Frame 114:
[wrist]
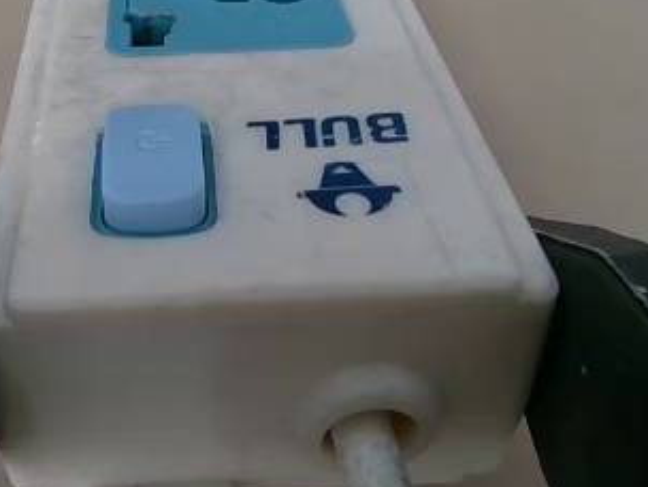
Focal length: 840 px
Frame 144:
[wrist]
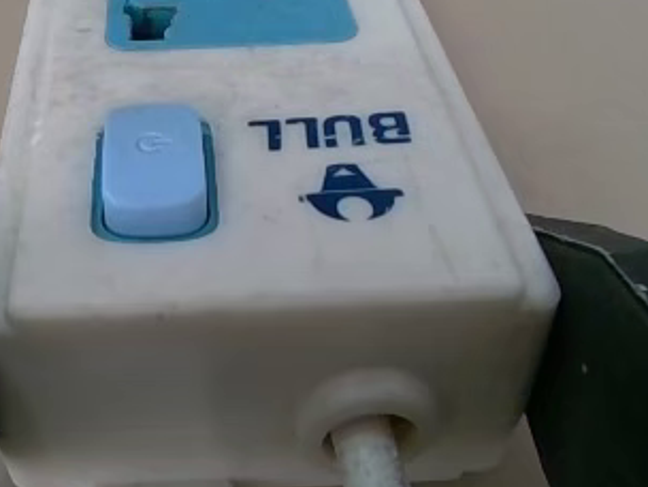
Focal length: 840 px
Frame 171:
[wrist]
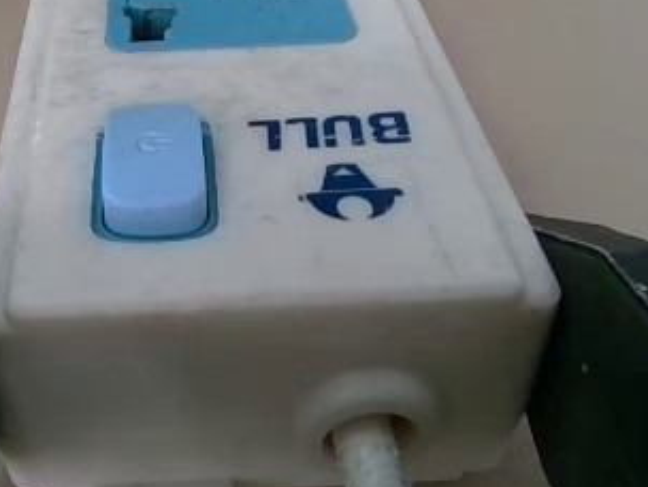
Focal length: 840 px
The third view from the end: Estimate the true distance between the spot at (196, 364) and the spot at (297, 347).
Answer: 1 cm
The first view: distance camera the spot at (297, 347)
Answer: 8 cm
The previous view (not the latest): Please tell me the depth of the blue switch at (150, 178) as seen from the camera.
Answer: 8 cm
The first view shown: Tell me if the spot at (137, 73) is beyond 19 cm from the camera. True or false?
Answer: false
